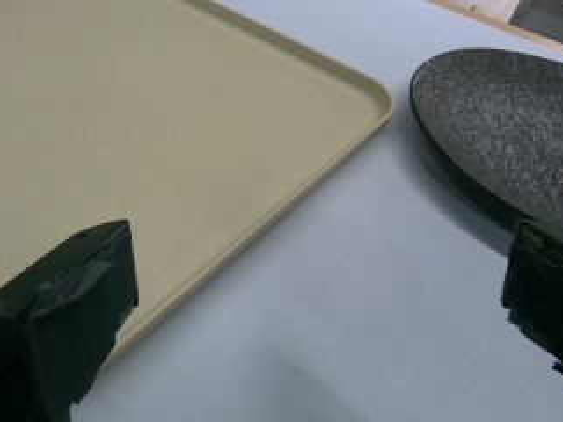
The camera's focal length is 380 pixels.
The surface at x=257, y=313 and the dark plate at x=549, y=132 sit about 245 millimeters from each other.
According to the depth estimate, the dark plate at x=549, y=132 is 264 millimeters from the camera.
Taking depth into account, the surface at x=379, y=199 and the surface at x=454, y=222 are 43 millimeters apart.
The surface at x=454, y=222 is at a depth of 207 millimeters.
